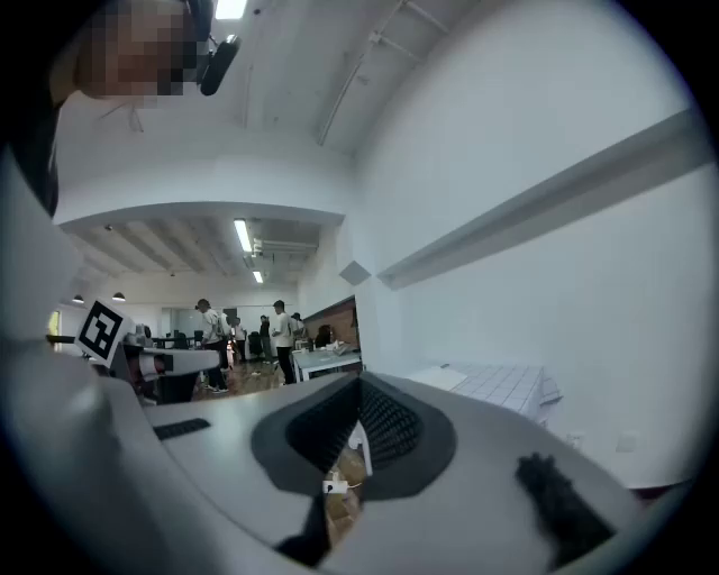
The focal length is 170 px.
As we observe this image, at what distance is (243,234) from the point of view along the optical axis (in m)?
2.802

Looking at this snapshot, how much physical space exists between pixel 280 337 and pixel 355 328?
1818 millimetres

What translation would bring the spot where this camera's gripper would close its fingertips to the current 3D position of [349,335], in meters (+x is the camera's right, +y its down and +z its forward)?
(-0.178, 0.649, 2.359)

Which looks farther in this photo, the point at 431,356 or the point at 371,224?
the point at 371,224

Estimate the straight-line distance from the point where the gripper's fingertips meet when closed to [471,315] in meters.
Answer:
0.994

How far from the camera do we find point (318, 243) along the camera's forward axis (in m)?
3.588

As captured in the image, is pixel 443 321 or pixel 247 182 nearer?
pixel 443 321

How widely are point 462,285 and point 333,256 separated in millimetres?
2112

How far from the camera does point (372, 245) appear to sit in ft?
4.999

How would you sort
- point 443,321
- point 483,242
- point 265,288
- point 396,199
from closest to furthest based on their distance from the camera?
1. point 483,242
2. point 443,321
3. point 396,199
4. point 265,288

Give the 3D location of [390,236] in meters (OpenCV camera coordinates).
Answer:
(0.219, -0.406, 1.280)

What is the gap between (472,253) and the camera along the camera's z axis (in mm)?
853

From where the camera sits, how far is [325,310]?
132.25 inches

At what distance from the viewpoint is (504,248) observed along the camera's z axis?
0.686 metres

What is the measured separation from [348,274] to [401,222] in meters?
0.746

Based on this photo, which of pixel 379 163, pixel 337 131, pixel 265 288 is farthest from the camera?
pixel 265 288

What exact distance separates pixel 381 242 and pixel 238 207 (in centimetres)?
136.1

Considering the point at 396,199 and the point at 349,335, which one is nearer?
the point at 396,199

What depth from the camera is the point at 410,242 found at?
1.087 meters

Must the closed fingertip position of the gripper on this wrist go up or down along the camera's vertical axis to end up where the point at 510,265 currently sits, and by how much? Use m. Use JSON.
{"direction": "up", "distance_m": 0.164}

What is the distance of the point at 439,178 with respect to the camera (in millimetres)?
833

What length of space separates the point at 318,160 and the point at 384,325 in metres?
1.962

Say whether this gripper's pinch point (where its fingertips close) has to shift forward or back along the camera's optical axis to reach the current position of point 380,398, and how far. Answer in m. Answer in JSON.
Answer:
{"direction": "back", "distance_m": 0.021}

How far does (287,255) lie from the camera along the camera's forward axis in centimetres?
445.1

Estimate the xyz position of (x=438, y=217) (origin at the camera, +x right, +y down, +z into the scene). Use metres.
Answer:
(0.433, -0.403, 0.872)

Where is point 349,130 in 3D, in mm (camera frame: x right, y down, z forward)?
(-145, -1849, 1559)

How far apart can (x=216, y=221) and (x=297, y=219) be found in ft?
9.644
